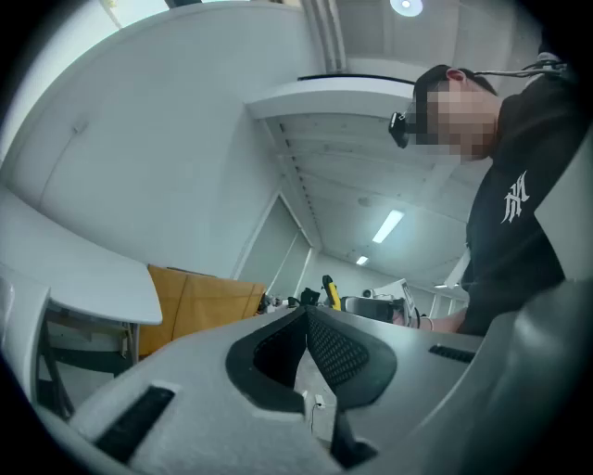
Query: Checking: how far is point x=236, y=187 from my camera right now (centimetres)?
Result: Around 135.7 centimetres.
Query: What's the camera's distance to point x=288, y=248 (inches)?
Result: Around 108.2 inches.
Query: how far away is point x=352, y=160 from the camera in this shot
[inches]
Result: Around 64.2 inches.
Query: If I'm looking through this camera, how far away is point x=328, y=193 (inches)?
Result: Around 97.0 inches.
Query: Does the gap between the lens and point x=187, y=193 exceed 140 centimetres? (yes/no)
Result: No.
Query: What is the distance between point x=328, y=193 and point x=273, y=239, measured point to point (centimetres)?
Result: Around 128.9 centimetres.
